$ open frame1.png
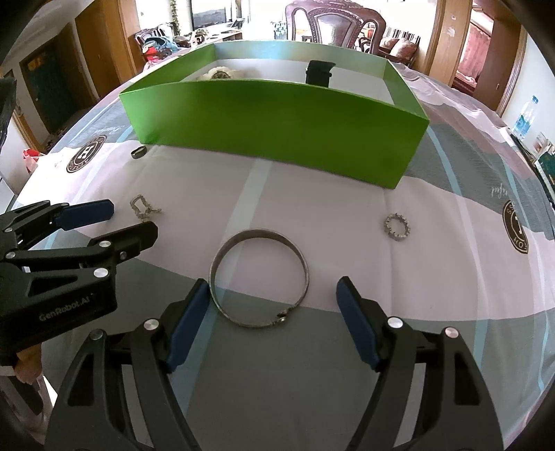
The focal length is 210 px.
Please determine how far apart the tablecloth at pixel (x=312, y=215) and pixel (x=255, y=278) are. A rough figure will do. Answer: 6 cm
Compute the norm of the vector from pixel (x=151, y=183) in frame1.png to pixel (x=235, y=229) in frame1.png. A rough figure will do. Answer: 10 cm
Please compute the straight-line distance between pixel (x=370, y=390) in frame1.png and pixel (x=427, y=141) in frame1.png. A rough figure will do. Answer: 28 cm
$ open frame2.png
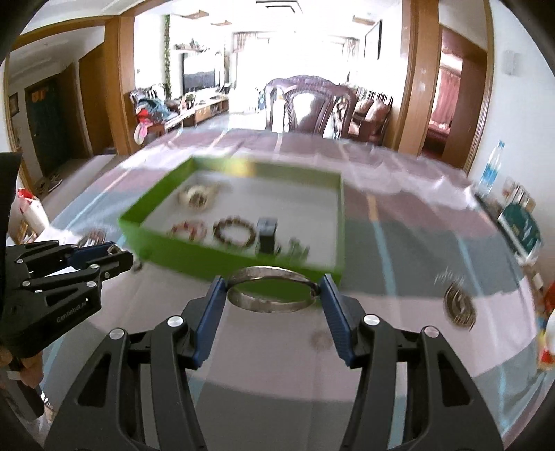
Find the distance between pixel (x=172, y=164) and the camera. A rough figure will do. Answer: 51 cm
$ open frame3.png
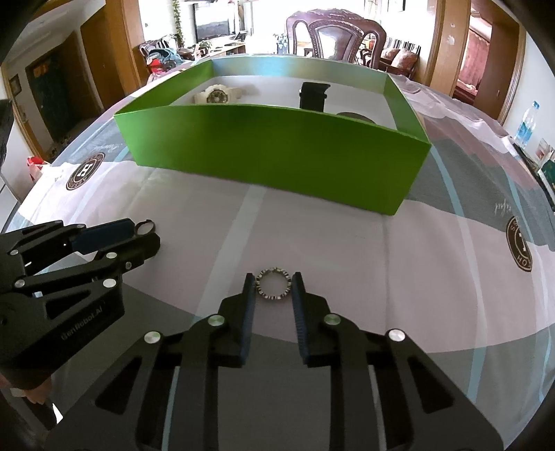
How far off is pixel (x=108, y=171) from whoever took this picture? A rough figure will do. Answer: 21 cm
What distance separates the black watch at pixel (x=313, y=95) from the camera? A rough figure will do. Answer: 14 cm
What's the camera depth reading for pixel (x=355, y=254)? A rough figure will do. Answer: 14 cm
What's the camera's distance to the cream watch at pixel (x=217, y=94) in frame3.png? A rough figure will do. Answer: 25 cm
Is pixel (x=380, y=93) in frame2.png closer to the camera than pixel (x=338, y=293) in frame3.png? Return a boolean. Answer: false
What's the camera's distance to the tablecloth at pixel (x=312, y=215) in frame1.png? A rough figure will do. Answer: 15 cm
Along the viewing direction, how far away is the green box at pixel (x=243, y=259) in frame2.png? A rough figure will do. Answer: 20 cm
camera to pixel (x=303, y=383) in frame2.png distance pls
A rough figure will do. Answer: 16 cm
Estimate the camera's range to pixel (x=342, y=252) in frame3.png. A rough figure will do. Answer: 14 cm
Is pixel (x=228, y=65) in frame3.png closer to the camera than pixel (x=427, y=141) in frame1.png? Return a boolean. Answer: false
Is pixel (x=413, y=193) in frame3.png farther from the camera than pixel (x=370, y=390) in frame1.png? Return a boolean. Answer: true
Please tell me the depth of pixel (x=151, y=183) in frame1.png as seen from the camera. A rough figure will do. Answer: 17 cm
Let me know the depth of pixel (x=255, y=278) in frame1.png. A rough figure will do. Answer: 13 cm
